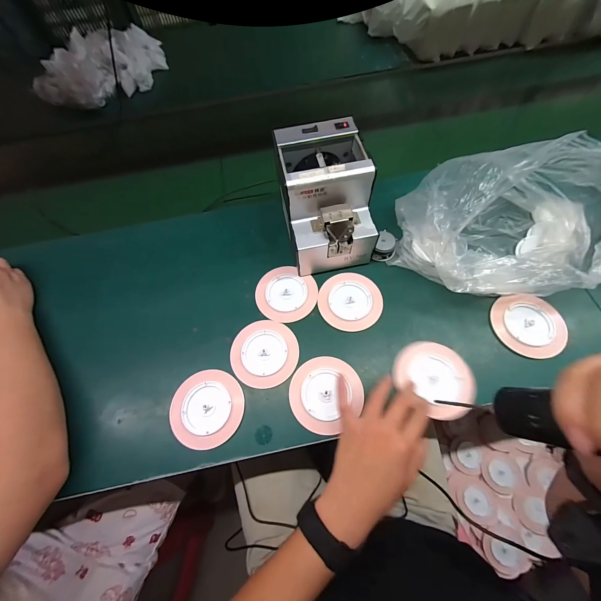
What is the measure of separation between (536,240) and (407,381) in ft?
1.075

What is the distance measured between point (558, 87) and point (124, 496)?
157.6cm

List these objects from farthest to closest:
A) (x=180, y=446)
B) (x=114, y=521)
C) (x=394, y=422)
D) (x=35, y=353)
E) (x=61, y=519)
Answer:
1. (x=61, y=519)
2. (x=114, y=521)
3. (x=35, y=353)
4. (x=180, y=446)
5. (x=394, y=422)

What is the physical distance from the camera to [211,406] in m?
0.377

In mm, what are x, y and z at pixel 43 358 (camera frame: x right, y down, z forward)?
(-392, 88, 410)

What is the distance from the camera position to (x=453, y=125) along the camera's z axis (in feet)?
3.168

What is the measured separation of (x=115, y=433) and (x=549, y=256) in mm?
679

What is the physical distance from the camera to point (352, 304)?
1.414 feet

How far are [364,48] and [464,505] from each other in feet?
4.469

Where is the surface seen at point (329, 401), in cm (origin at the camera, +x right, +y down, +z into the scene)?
(3.9, 13.9, 36.9)

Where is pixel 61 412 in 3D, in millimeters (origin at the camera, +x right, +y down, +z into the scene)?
(-323, 152, 364)

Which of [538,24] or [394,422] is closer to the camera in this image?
[394,422]

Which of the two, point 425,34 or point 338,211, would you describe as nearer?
point 338,211

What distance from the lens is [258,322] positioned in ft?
1.409

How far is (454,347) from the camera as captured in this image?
400 mm

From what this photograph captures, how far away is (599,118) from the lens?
0.879 meters

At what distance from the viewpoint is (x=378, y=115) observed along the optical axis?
92.5 centimetres

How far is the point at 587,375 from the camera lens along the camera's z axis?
145mm

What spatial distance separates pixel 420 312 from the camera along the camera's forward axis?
1.396ft

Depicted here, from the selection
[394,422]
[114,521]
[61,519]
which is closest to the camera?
[394,422]

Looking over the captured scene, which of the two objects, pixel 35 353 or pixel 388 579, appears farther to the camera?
pixel 35 353

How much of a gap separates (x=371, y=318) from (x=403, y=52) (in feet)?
2.713

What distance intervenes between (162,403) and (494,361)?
0.485 m
